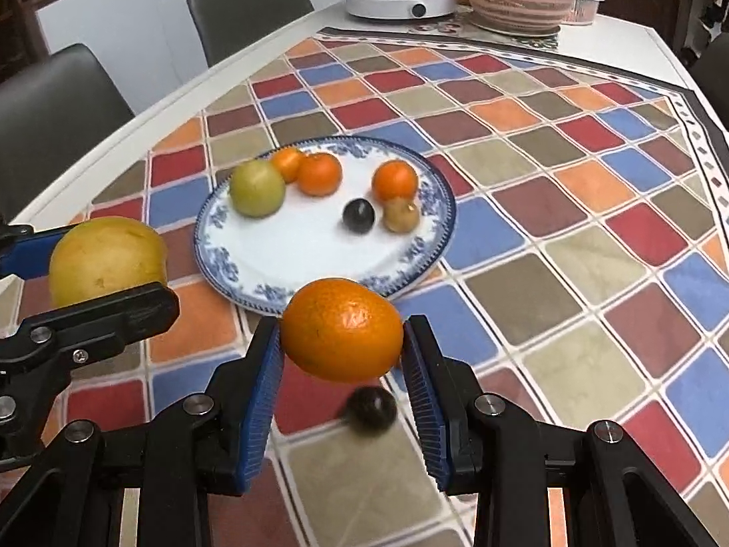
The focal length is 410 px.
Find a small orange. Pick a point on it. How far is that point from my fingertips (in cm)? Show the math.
Where the fingertips would meet: pixel (345, 330), depth ≈ 12.9 cm
Small orange: pixel (341, 334), depth ≈ 10.5 cm
Ahead = object depth - fingertip depth = 10.5 - 12.9 = -2.4 cm
Right of the fingertips ≈ -0.1 cm
Down from the fingertips ≈ -0.6 cm
Distance = √(ahead² + right² + down²) = √((-2.4)² + (-0.1)² + (-0.6)²) = 2.5 cm
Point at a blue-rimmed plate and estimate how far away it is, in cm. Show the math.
Pixel: (256, 262)
Edges: (193, 243), (454, 200)
Size in the image = √((454 - 193)² + (243 - 200)²) = 265 px
Physical size ≈ 21.6 cm
Depth = focal length × physical size / size in the image = 410 × 21.6 / 265 = 33.4 cm
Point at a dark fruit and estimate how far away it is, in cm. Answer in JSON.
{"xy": [371, 406], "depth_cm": 19.9}
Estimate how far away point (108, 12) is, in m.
0.887
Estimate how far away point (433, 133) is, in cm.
43.4
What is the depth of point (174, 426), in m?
0.068
